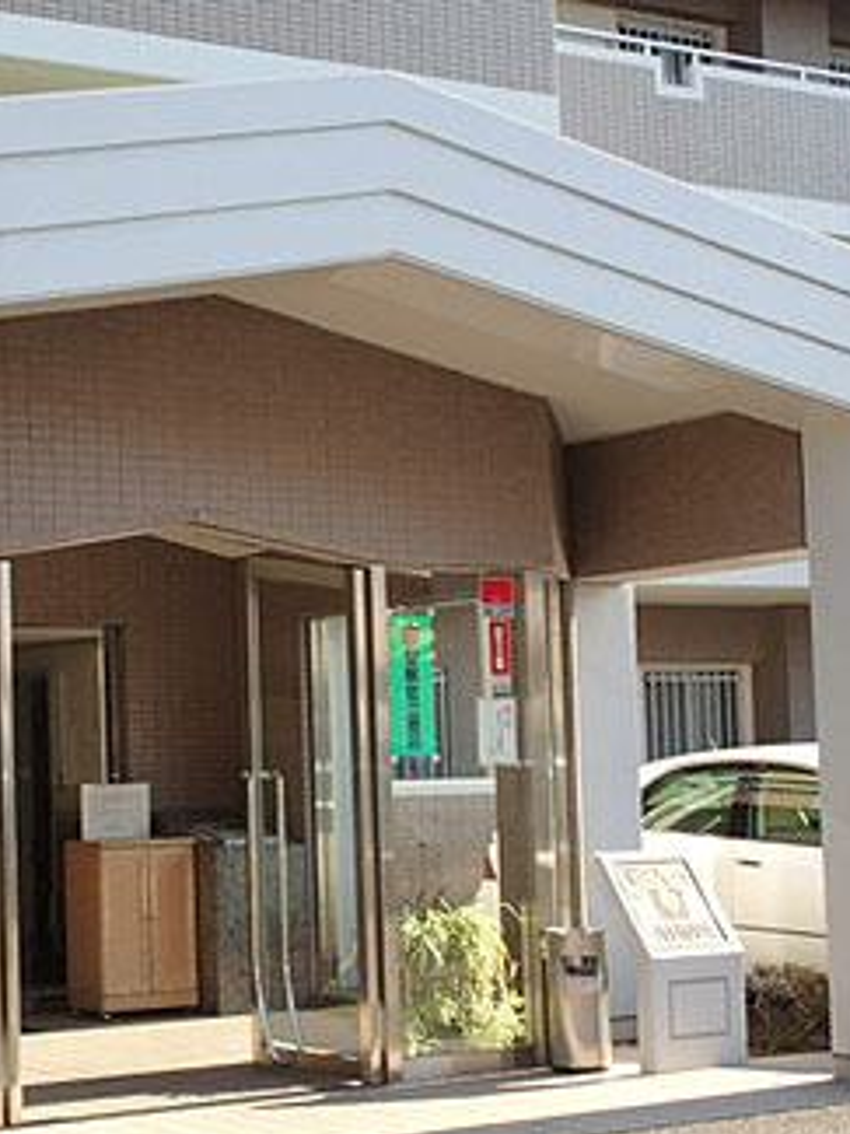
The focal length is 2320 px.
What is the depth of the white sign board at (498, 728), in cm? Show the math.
Opposite edges: (493, 696), (494, 766)
Actual size ≈ 30.6 cm
Size in the image = sqrt((494 - 493)^2 + (766 - 696)^2) = 70 px
Depth = focal length * actual size / size in the image = 2320 * 30.6 / 70 = 1014.2 cm
